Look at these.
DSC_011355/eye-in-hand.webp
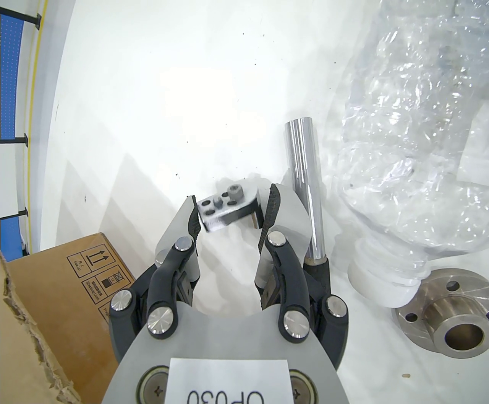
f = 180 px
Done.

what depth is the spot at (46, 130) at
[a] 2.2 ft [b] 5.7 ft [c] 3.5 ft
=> b
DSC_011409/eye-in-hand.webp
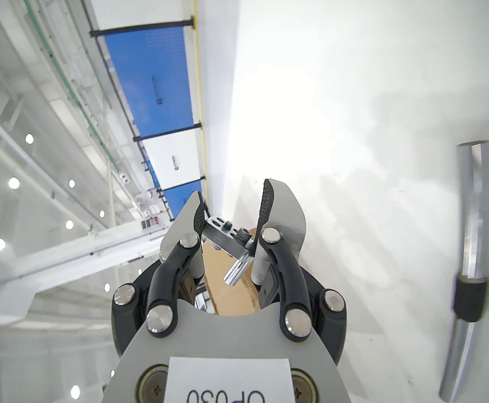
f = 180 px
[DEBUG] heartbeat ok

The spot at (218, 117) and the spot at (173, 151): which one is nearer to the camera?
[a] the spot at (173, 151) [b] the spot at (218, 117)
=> b
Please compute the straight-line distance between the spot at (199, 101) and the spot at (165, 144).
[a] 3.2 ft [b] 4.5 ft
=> a
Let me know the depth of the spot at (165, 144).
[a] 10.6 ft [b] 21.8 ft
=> a
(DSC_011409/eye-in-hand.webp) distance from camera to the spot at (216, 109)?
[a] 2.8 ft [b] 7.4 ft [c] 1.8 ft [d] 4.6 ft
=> b
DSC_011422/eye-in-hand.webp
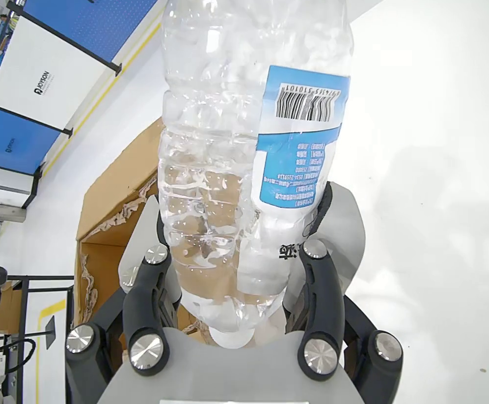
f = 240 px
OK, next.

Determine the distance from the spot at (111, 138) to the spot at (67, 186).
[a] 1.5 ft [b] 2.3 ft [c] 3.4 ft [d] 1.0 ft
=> c
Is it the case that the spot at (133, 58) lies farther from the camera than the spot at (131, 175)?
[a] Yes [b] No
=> a
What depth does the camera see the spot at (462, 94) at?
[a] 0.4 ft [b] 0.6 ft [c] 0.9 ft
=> c
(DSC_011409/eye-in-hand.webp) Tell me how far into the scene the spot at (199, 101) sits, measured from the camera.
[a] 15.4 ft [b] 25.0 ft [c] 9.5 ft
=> c
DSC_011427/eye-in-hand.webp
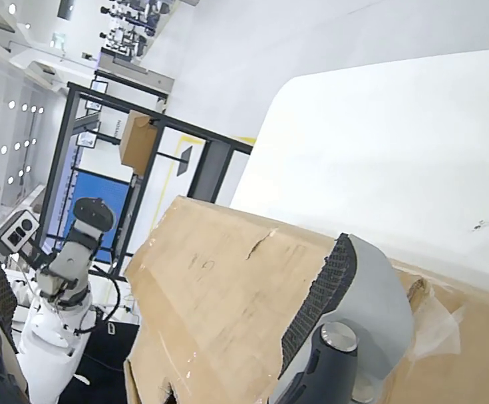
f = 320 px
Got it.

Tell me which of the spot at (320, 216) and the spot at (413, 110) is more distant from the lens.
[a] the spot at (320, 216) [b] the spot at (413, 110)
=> a
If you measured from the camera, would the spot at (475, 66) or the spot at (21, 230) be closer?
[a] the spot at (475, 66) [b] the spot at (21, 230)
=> a
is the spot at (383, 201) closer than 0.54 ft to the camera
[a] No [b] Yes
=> a
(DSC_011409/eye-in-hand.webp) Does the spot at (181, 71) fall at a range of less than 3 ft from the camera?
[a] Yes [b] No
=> b
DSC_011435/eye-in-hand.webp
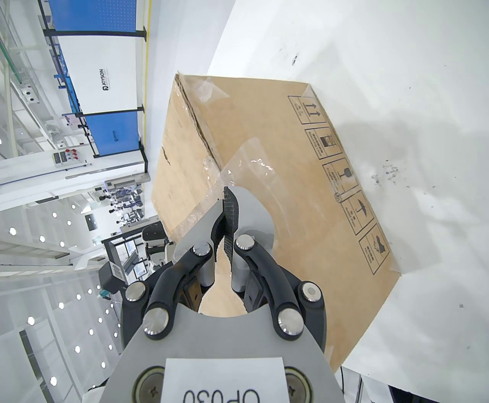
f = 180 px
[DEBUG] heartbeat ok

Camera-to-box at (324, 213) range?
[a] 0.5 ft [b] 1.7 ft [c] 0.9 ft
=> a
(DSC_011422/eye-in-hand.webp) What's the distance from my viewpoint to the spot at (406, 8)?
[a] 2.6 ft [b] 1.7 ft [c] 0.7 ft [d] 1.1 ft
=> d
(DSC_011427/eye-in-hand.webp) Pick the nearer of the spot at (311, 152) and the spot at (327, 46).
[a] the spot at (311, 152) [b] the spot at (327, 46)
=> a
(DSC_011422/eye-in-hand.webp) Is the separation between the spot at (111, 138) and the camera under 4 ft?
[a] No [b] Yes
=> a
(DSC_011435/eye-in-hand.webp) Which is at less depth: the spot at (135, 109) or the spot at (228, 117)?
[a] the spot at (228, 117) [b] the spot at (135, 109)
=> a
